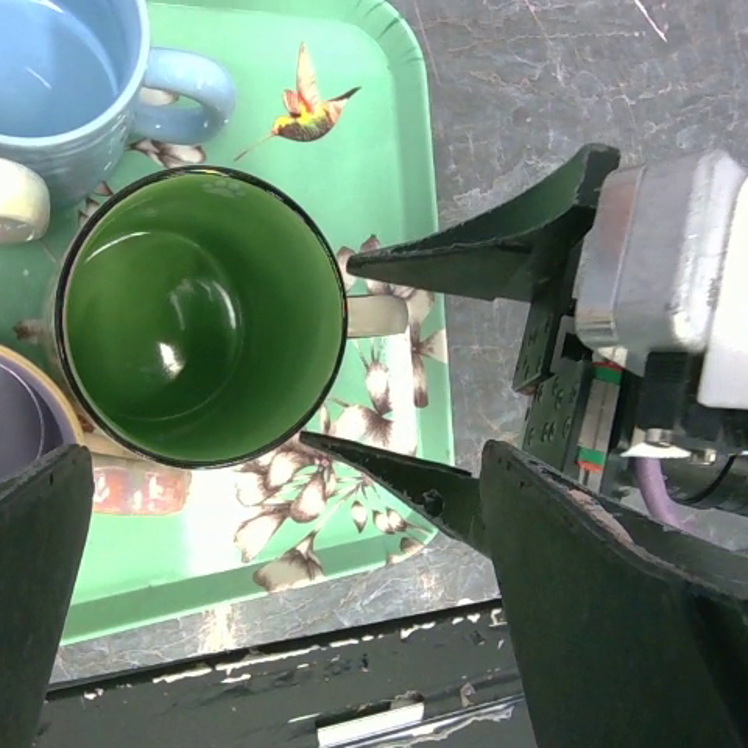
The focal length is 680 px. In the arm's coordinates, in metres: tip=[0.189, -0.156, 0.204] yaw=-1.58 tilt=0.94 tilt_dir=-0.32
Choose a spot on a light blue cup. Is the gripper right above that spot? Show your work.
Light blue cup: at (11, 77)
Going straight down, the gripper lands at: (140, 415)
Gap right in the image ≈ -0.055 m
Gap up in the image ≈ 0.151 m
Image right, in the arm's axes = (cos(yaw), sin(yaw)) = (cos(-1.58), sin(-1.58)) = (-0.009, -1.000)
Image up, in the arm's axes = (-sin(yaw), cos(yaw)) = (1.000, -0.009)
Move = gap right × image right + gap up × image up = -0.055 × (-0.009, -1.000) + 0.151 × (1.000, -0.009) = (0.151, 0.054) m
Target = tip + move = (0.189, -0.156) + (0.151, 0.054) = (0.340, -0.102) m
Distance to move = √(0.151² + 0.054²) = 0.160 m
Lined up (within 0.02 m)? 0.160 ≥ 0.02, so no
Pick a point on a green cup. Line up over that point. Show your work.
Green cup: at (204, 318)
Going straight down, the gripper lands at: (140, 415)
Gap right in the image ≈ 0.032 m
Gap up in the image ≈ 0.045 m
Image right, in the arm's axes = (cos(yaw), sin(yaw)) = (cos(-1.58), sin(-1.58)) = (-0.009, -1.000)
Image up, in the arm's axes = (-sin(yaw), cos(yaw)) = (1.000, -0.009)
Move = gap right × image right + gap up × image up = 0.032 × (-0.009, -1.000) + 0.045 × (1.000, -0.009) = (0.045, -0.032) m
Target = tip + move = (0.189, -0.156) + (0.045, -0.032) = (0.234, -0.188) m
Distance to move = √(0.045² + (-0.032)²) = 0.055 m
Lined up already (within 0.02 m)? 0.055 ≥ 0.02, so no
